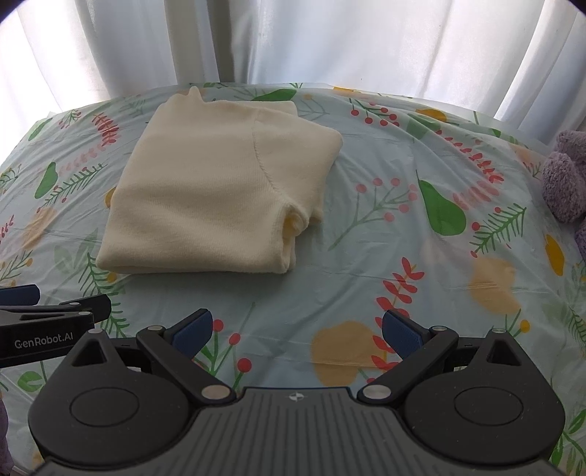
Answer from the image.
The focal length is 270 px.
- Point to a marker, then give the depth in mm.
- Can't see any marker.
- How much distance separates the camera from the surface at (301, 359)? Roughly is fine.
- 205 millimeters.
- Give a pixel on a floral tablecloth, and its distance along the optical axis in mm.
- (403, 256), 257 millimeters
- What distance is the surface at (133, 108) from the camera at? Roughly is fine.
- 383 millimeters.
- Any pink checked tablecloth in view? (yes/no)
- No.
- Can you tell me which is farther away, the white curtain at (330, 40) or the surface at (348, 228)?
- The white curtain at (330, 40).
